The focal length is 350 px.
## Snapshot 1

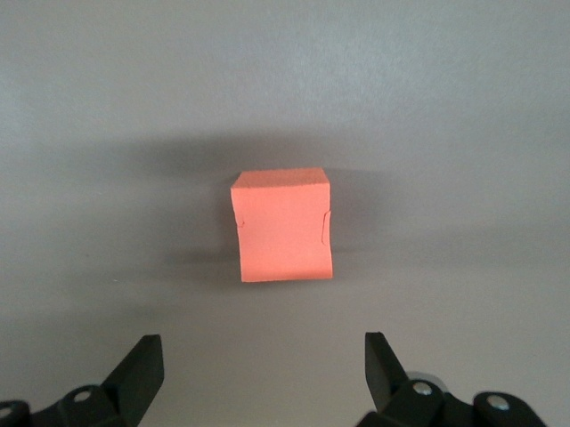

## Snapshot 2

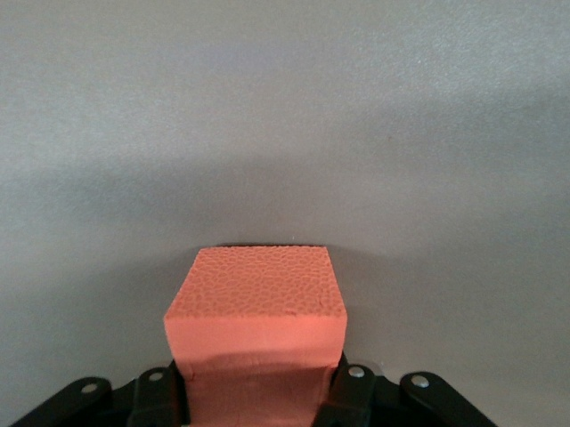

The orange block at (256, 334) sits 0.115 meters from the camera.
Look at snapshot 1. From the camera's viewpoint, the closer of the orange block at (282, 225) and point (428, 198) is the orange block at (282, 225).
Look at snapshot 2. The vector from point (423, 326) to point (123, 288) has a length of 0.154 meters.
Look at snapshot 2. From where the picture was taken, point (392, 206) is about 0.159 meters away.
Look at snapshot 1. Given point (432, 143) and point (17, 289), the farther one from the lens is point (17, 289).
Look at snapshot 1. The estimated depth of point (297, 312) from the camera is 0.295 meters.
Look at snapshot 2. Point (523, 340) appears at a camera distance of 0.170 meters.
